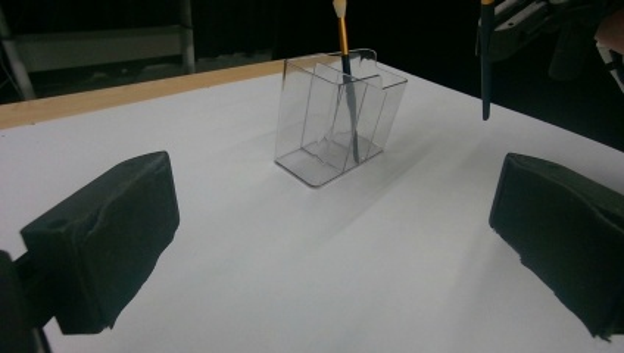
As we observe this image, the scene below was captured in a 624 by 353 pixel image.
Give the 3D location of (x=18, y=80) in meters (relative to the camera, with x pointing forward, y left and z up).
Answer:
(1.272, 1.176, 0.388)

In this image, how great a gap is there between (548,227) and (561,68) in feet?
0.990

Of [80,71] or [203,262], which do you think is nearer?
[203,262]

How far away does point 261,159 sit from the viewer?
32.7 cm

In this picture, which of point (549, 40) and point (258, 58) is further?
point (258, 58)

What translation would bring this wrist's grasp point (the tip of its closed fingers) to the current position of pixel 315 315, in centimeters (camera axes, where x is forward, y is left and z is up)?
(9.0, 0.3, -9.1)

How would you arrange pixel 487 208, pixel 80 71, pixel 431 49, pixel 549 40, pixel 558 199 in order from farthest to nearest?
pixel 80 71 → pixel 431 49 → pixel 549 40 → pixel 487 208 → pixel 558 199

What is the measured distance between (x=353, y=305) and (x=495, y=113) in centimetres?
48.2

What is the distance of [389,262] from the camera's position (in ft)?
0.794

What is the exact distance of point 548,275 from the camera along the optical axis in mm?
68

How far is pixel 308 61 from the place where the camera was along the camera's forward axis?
0.954 ft

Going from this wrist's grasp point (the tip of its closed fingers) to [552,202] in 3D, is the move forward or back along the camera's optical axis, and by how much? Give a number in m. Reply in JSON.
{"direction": "back", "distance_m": 0.042}

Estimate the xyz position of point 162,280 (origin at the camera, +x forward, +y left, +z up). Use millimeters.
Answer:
(201, 94, -65)

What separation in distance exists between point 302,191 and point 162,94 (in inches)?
11.13

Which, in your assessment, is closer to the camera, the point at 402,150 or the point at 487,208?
the point at 487,208

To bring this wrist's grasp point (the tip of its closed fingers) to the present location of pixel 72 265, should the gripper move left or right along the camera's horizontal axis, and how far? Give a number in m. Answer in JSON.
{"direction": "left", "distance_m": 0.045}

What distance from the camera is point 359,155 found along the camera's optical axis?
33.1 centimetres

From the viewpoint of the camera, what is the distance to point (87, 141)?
0.305 metres

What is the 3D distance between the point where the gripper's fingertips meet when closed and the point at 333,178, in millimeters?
207

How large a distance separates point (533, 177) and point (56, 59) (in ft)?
6.204

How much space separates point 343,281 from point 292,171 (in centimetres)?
12.6

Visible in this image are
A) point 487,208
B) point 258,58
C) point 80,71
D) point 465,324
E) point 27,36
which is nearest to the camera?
point 465,324

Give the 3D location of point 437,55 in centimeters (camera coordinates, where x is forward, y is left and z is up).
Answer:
(114.6, -45.3, 43.9)

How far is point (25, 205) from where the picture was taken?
9.18 inches

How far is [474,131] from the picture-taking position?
0.470 metres

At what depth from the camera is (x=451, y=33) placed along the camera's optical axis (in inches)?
43.06

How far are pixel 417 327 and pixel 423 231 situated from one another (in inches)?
3.66
